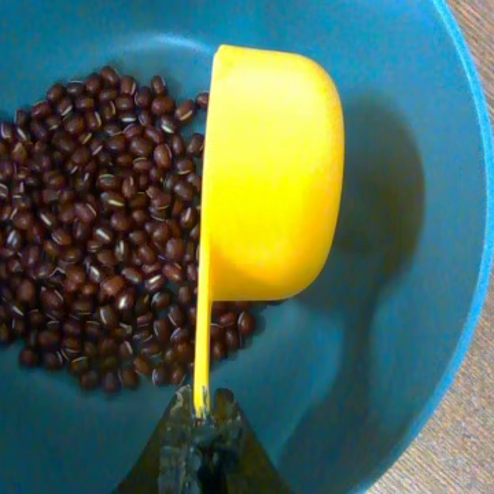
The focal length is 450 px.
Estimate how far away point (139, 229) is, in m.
0.158
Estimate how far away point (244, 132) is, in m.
0.097
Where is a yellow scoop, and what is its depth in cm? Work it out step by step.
Location: (273, 129)
Edge pixels: (203, 230), (331, 239)
Span in pixels = sqrt((331 - 203)**2 + (239 - 230)**2) = 128 px
Real span ~ 3.0 cm
Depth = focal length * real span / span in pixels = 450 * 3.0 / 128 = 10.5 cm
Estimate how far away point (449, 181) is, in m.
0.099
